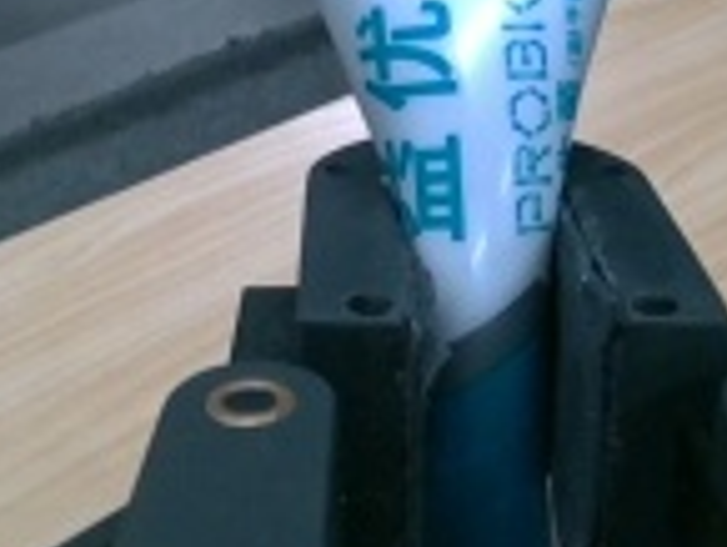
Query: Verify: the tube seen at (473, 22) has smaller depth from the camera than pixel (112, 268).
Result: Yes.
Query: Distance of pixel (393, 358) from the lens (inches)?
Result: 3.1 in or so.
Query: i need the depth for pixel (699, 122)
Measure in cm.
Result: Pixel (699, 122) sits about 49.1 cm away.
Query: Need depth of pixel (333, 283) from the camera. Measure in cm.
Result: Roughly 8.2 cm from the viewpoint.
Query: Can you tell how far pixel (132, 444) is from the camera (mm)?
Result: It's about 391 mm away.
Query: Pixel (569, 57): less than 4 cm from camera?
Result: No.
